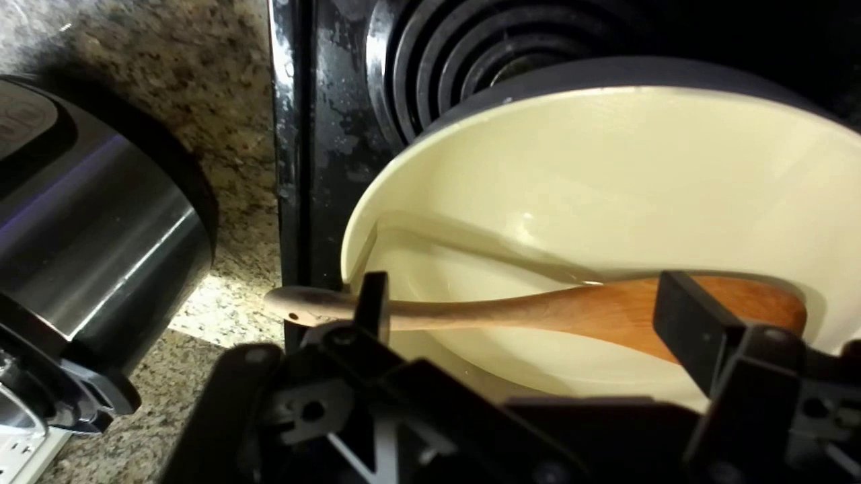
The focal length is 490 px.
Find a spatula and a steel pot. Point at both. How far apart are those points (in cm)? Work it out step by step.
Spatula: pixel (592, 309), depth ≈ 28.5 cm
Steel pot: pixel (128, 221), depth ≈ 35.6 cm
Offset across the image ≈ 31.6 cm
Depth offset = 35.6 - 28.5 = 7.1 cm
Straight-line distance = sqrt(offset across the image^2 + depth offset^2) = sqrt(31.6^2 + 7.1^2) = 32.4 cm
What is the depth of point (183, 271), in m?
0.411
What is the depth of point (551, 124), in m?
0.223
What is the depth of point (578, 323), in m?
0.291
